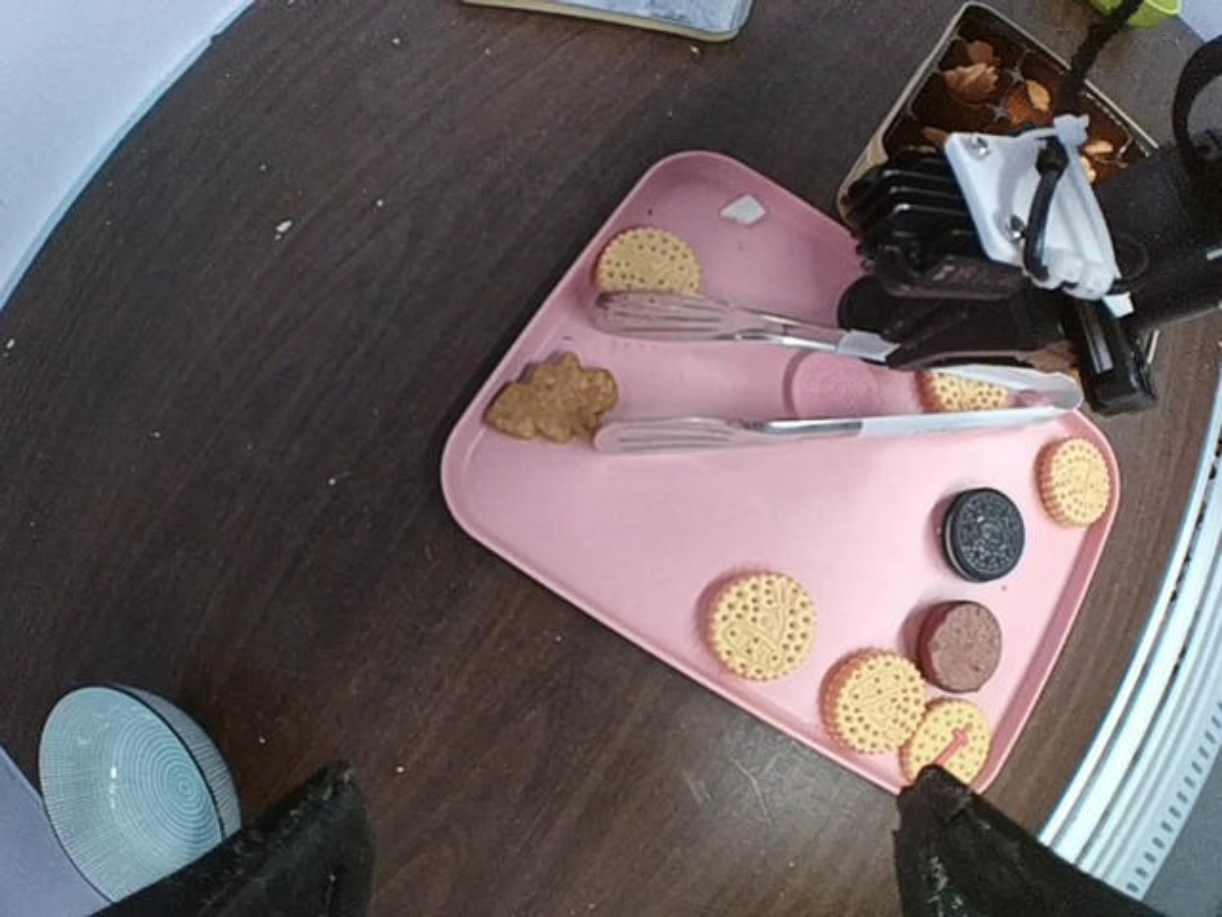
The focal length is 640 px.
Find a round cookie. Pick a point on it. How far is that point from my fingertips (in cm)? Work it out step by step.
Where the fingertips would meet: at (635, 812), depth: about 9.3 cm
Round cookie: at (760, 625), depth: about 26.4 cm
Forward = object depth - fingertip depth = 26.4 - 9.3 = 17.1 cm
Right of the fingertips: about 5.5 cm
Down from the fingertips: about 0.9 cm
Straight-line distance = sqrt(forward^2 + right^2 + down^2) = sqrt(17.1^2 + 5.5^2 + 0.9^2) = 18.0 cm
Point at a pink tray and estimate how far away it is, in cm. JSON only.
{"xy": [634, 535], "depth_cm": 27.6}
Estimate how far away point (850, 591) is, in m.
0.279
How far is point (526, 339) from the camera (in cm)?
27.5
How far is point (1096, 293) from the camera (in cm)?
13.5
